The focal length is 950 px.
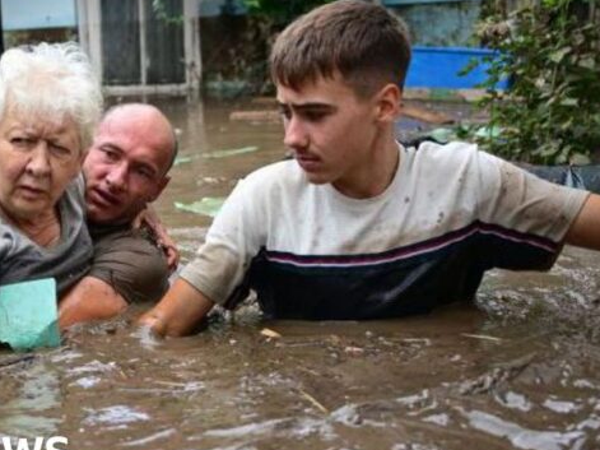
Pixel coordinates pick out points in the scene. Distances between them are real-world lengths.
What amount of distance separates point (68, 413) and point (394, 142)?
1273 millimetres

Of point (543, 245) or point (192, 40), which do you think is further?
point (192, 40)

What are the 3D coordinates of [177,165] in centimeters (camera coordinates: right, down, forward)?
(-106, -52, 816)

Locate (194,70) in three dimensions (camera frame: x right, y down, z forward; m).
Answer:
(-1.79, -2.61, 15.96)

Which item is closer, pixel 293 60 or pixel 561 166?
pixel 293 60

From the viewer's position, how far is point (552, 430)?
7.02ft

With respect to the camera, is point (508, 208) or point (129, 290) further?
point (129, 290)

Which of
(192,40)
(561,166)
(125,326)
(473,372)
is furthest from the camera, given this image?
(192,40)

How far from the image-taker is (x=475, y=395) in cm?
239

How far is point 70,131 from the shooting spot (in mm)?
3079

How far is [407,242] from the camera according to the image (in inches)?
116

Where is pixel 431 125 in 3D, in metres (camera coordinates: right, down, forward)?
(1.34, -1.02, 9.67)

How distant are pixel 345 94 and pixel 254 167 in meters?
5.14

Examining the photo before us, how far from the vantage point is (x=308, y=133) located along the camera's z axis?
2.76 metres

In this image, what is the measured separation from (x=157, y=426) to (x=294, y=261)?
2.75 ft

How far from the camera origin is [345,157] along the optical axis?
2781 mm

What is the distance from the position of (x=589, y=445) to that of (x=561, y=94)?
179 inches

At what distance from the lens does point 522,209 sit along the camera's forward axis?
2879 mm

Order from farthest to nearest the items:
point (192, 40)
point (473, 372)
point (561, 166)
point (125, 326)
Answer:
point (192, 40)
point (561, 166)
point (125, 326)
point (473, 372)

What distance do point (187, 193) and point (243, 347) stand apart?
391cm

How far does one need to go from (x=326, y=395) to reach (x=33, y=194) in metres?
1.25

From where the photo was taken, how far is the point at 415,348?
9.27 ft

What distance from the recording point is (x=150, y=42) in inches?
640
